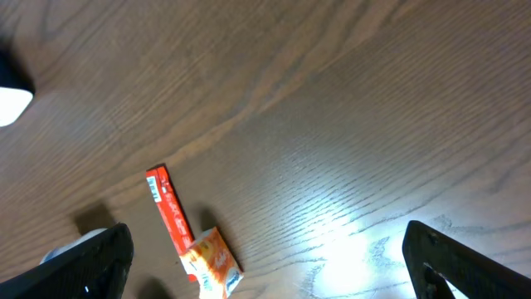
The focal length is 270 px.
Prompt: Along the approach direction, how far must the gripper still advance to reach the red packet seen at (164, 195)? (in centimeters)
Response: approximately 21.0 centimeters

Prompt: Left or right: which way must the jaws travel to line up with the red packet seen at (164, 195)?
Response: left

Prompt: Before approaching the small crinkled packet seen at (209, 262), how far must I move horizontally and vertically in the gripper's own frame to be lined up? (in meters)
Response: left 0.060 meters; down 0.166 meters

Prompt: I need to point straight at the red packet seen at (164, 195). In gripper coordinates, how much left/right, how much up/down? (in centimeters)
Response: left 12.5 centimeters; down 12.3 centimeters

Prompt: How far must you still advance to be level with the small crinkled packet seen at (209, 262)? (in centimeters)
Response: approximately 14.5 centimeters

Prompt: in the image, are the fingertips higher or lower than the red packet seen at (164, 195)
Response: lower

